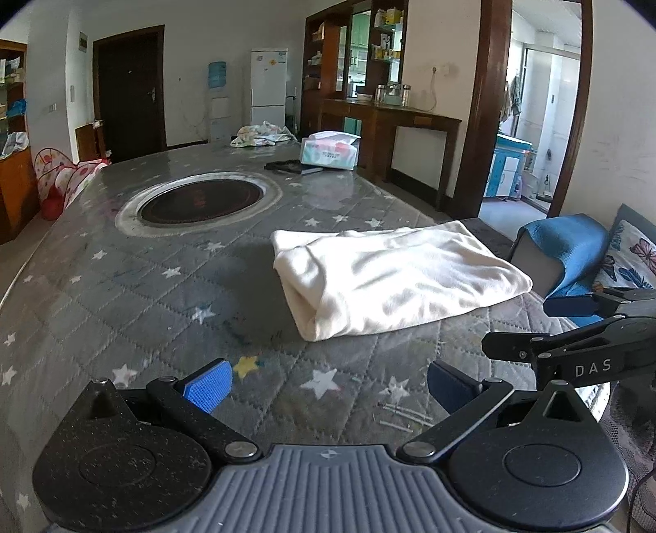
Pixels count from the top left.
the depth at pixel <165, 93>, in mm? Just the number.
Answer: 3085
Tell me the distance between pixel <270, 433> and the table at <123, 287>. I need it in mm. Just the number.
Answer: 237
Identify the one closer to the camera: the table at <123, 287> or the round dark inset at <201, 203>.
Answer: table
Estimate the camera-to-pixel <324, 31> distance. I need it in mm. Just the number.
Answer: 2974
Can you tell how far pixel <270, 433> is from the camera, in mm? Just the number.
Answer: 178
